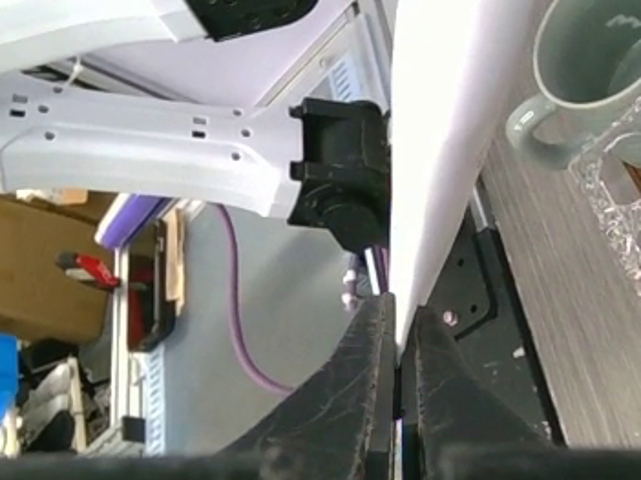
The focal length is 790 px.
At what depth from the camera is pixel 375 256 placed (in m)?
0.673

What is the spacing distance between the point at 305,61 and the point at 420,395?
31.61 inches

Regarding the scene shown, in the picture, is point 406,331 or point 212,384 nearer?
point 406,331

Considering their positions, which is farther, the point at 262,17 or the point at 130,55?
the point at 130,55

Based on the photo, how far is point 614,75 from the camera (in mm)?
474

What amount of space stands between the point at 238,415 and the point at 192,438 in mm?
82

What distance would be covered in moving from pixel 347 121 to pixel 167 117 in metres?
0.118

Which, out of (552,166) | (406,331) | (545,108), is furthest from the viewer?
(552,166)

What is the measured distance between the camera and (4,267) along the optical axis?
239.1 cm

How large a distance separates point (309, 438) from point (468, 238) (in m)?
0.520

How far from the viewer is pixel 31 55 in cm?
41.6

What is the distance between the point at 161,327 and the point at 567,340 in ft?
1.782

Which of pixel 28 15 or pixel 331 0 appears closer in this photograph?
pixel 28 15

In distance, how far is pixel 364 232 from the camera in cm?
55.2

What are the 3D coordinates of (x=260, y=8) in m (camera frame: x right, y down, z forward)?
(-0.027, -0.110, 0.378)

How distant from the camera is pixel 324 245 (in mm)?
743

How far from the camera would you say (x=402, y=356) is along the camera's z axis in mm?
110

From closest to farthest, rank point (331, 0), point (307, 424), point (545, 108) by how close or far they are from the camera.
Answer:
1. point (307, 424)
2. point (545, 108)
3. point (331, 0)

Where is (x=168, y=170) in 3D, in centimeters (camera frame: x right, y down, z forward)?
(-9.4, -4.4, 51.4)

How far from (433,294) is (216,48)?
411mm

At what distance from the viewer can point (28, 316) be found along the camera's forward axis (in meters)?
2.398

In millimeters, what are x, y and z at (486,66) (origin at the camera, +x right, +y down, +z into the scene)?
(28, -29, 130)

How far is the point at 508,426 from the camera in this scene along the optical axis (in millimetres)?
84
